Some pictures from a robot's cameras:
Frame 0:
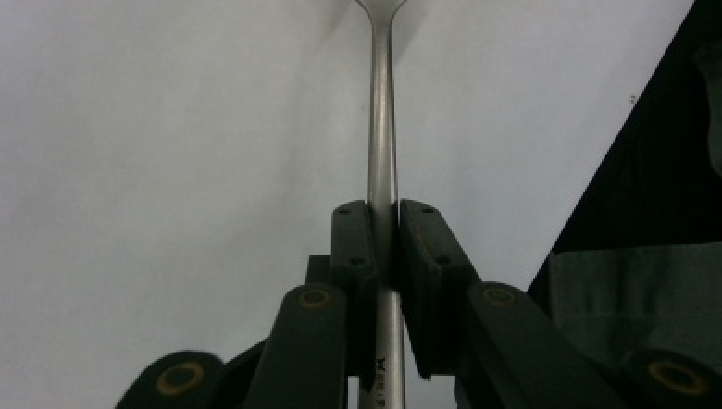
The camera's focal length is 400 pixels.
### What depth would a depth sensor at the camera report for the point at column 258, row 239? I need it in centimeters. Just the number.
13.1

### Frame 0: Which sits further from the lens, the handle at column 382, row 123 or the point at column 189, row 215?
point at column 189, row 215

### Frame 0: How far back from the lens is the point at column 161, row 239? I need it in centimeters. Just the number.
12.5

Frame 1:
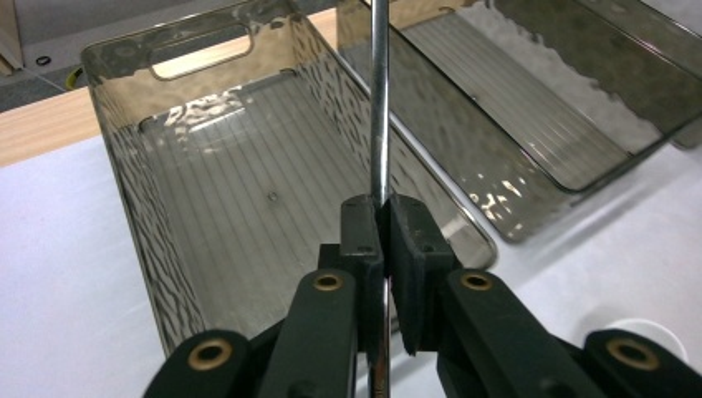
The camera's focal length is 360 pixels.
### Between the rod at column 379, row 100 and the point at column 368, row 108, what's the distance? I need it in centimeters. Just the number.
13.9

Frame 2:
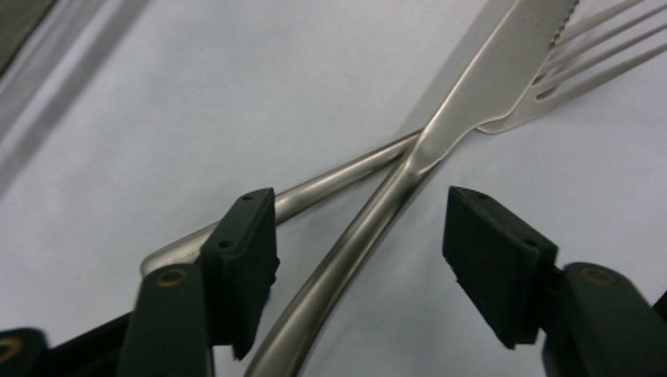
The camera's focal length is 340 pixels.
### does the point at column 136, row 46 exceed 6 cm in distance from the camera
yes

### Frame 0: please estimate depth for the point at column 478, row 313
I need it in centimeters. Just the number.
6.2

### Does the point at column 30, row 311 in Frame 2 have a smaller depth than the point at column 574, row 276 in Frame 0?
yes

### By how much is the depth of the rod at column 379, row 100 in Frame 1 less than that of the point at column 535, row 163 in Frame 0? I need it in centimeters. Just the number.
5.3

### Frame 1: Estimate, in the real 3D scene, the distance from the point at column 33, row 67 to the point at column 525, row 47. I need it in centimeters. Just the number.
179.5

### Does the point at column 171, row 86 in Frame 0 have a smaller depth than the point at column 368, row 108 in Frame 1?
yes

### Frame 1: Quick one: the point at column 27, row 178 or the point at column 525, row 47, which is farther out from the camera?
point at column 525, row 47

